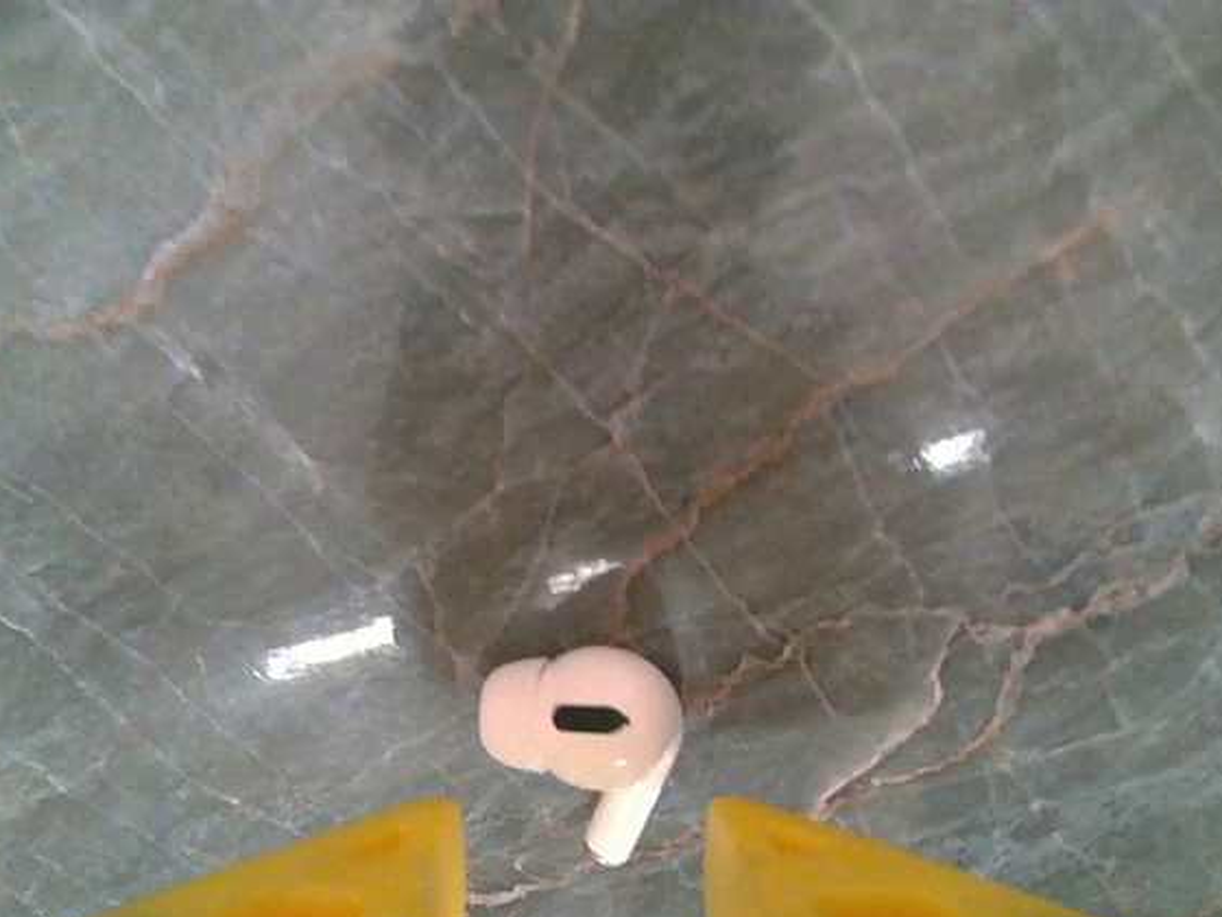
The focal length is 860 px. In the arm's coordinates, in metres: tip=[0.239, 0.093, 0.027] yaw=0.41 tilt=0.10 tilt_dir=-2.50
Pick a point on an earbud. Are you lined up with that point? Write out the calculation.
Earbud: pixel (590, 715)
Spot straight below the gripper: (590, 800)
Gap right in the picture: about 0.001 m
Gap up in the picture: about 0.012 m
Picture right, in the arm's axes = (cos(yaw), sin(yaw)) = (cos(0.41), sin(0.41)) = (0.917, 0.399)
Picture up, in the arm's axes = (-sin(yaw), cos(yaw)) = (-0.399, 0.917)
Move = gap right * picture right + gap up * picture up = 0.001 * (0.917, 0.399) + 0.012 * (-0.399, 0.917) = (-0.004, 0.011) m
Goal = tip + move = (0.239, 0.093) + (-0.004, 0.011) = (0.235, 0.104) m
Distance to move = sqrt((-0.004)^2 + 0.011^2) = 0.012 m
Lined up (within 0.02 m)? 0.012 < 0.02, so yes
